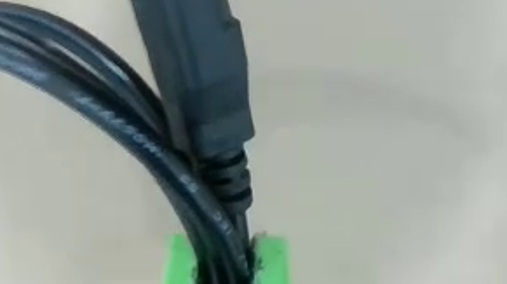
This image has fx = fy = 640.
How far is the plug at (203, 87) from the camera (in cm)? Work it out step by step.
Physical size ≈ 1.7 cm
Edges: (163, 99), (248, 74)
Apparent size = √((248 − 163)² + (99 − 74)²) = 89 px
Distance from the camera = focal length × physical size / apparent size = 640 × 1.7 / 89 = 12.2 cm
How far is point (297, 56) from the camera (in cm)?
25.3
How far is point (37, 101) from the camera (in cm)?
25.5
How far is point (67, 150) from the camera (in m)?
0.26
